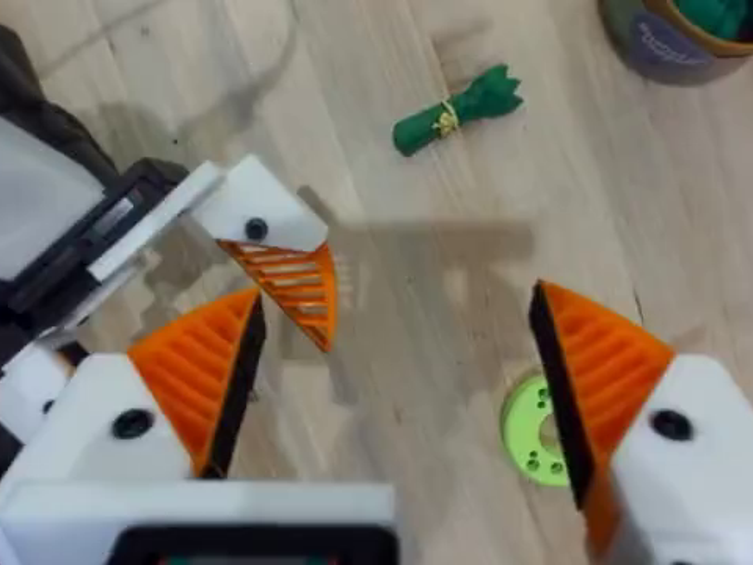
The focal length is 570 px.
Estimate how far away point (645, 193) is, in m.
0.45
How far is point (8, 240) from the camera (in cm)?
22.6
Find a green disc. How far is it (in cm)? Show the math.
Location: (540, 462)
Edge pixels: (519, 385), (541, 484)
Span in pixels = sqrt((541 - 519)^2 + (484 - 385)^2) = 101 px
Actual span: about 8.0 cm
Distance from the camera = focal length * actual span / span in pixels = 570 * 8.0 / 101 = 45.1 cm
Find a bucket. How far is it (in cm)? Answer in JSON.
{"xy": [676, 54], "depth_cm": 38.5}
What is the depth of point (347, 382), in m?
0.46
